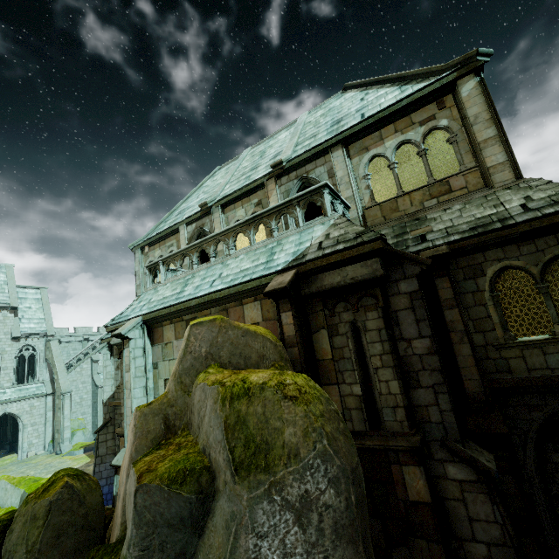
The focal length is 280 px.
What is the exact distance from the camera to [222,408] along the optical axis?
13.2ft

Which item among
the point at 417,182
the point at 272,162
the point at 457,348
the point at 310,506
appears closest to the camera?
the point at 310,506

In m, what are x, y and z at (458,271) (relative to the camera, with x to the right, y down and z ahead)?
(4.79, -0.22, 7.49)

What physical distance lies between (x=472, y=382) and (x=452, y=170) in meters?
13.8

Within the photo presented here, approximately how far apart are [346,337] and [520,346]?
4.08 meters

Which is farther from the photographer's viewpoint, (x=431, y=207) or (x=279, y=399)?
(x=431, y=207)

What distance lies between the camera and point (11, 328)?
3019 cm

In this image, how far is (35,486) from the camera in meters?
6.34

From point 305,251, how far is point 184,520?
5.83m

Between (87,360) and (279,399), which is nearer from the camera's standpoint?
(279,399)

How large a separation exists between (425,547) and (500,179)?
29.9ft

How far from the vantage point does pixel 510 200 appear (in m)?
7.39

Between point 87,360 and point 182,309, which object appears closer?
point 182,309

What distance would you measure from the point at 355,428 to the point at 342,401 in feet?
2.04

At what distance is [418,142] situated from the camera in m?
9.41

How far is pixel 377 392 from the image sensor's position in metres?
6.26

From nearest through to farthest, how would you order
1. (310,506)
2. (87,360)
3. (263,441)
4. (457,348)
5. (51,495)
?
(310,506) → (263,441) → (51,495) → (457,348) → (87,360)

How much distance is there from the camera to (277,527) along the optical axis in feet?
10.4

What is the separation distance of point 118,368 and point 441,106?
18947 millimetres

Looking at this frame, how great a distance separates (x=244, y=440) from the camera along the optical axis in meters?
3.68

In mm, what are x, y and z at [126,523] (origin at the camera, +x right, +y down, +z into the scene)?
(-2639, 4203, 4812)

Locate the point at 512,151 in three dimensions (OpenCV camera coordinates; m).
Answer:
(6.68, -3.67, 8.02)

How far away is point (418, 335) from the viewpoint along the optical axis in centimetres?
627
